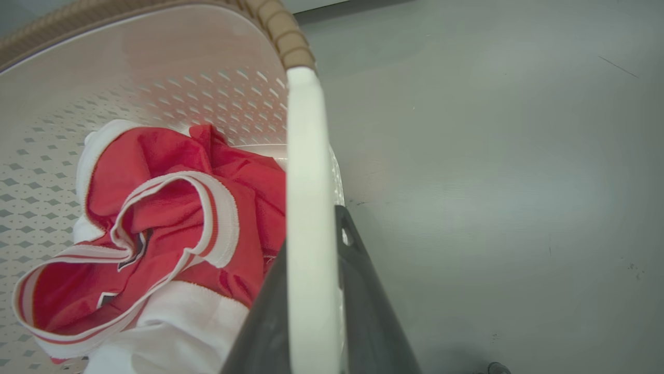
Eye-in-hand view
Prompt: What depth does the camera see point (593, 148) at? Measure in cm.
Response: 31.5 centimetres

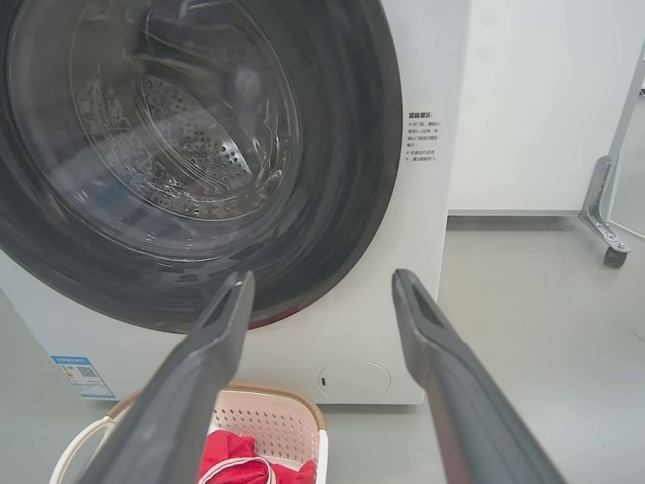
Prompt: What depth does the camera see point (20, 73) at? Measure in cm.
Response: 36.3 centimetres

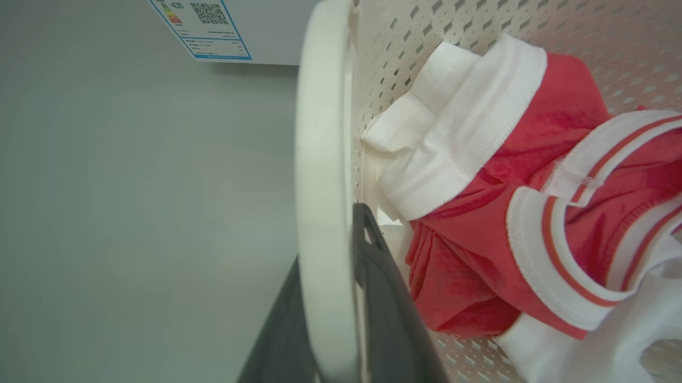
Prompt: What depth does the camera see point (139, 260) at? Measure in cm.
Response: 31.1 centimetres

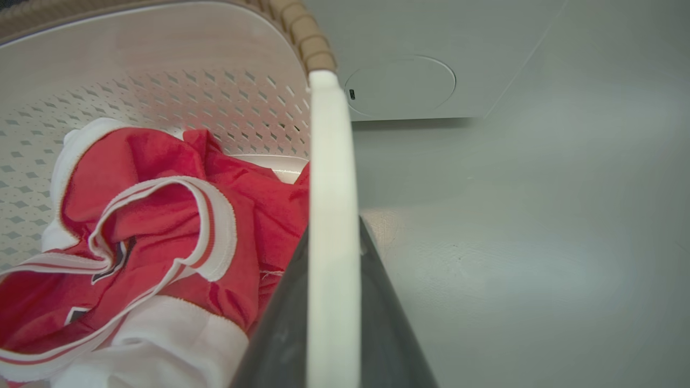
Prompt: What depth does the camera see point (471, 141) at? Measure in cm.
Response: 33.0 centimetres

